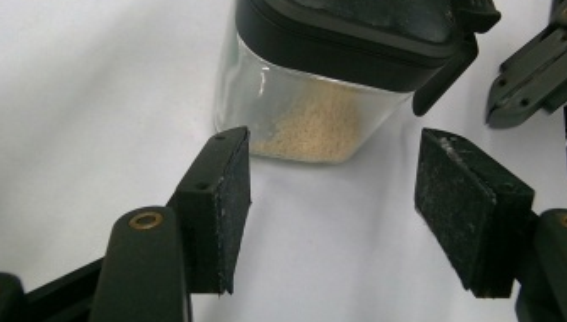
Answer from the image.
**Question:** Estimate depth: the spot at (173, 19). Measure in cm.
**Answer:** 19.8 centimetres

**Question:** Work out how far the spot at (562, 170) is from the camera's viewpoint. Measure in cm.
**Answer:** 23.5 centimetres

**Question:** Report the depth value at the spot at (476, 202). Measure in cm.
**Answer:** 7.4 centimetres

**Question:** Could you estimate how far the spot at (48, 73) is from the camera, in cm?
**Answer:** 16.5 centimetres

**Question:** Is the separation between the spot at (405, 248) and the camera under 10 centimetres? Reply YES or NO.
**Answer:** NO

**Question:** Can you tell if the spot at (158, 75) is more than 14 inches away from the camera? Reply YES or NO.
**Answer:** NO

